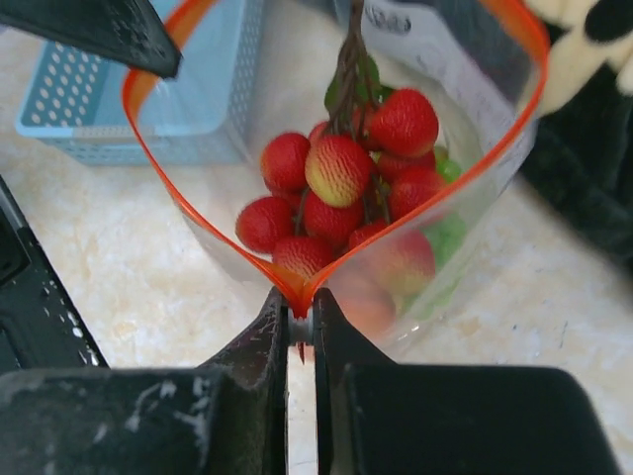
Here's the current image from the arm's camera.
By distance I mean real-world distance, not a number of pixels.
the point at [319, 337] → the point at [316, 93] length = 15.2 inches
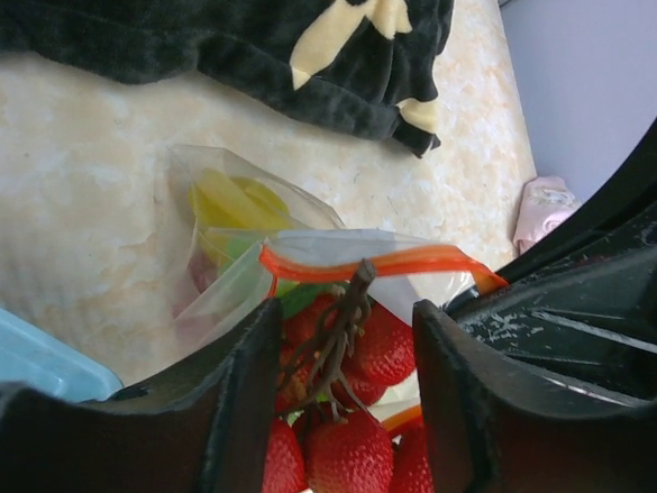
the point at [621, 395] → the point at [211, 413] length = 5.5 inches
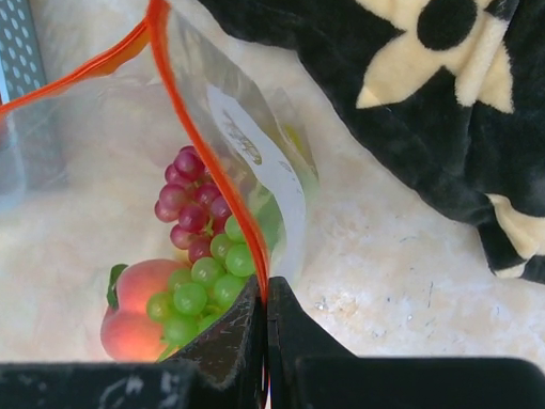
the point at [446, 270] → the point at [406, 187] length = 3.3 inches
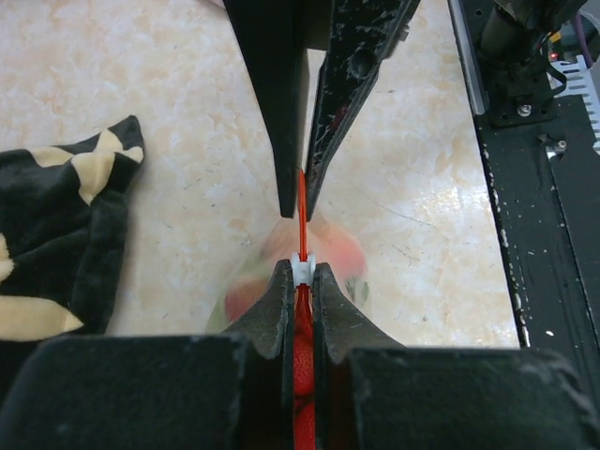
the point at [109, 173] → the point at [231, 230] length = 5.6 inches
